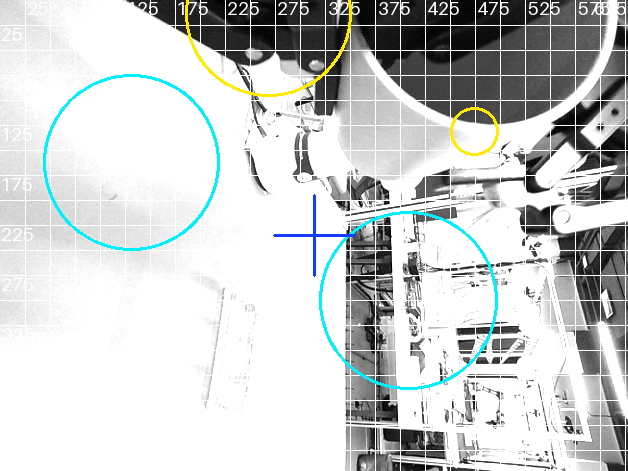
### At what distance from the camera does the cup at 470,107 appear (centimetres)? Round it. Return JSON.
{"value_cm": 16}

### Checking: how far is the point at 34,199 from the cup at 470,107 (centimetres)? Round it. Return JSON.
{"value_cm": 50}

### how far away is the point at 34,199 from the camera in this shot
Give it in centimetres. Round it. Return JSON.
{"value_cm": 46}

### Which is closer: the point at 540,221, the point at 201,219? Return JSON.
{"value": "point at 540,221"}

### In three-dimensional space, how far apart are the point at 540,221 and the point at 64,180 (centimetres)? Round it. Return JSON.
{"value_cm": 54}

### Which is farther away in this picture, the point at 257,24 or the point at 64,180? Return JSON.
{"value": "point at 64,180"}

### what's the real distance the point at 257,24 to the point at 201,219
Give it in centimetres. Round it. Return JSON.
{"value_cm": 67}

